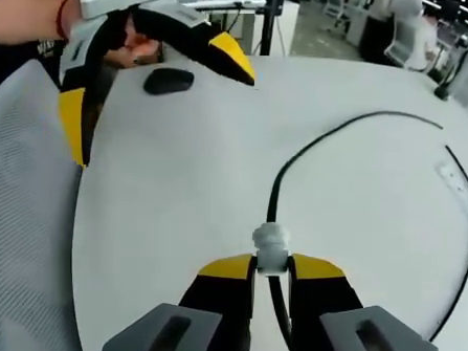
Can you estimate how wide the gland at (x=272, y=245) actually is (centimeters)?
1.7 cm.
